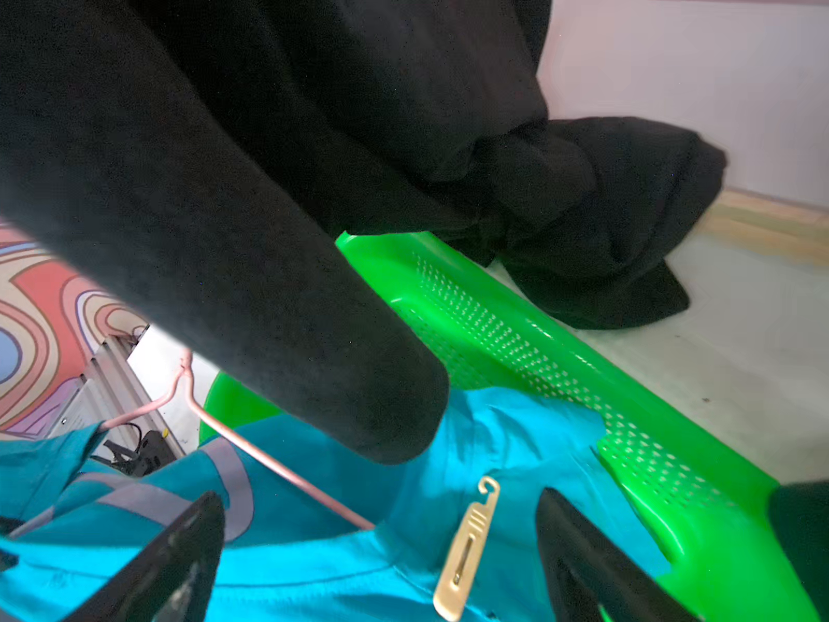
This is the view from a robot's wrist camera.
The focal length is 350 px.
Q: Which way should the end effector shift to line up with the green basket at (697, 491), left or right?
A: right
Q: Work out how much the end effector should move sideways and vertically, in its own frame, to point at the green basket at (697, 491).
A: right by 0.186 m / down by 0.093 m
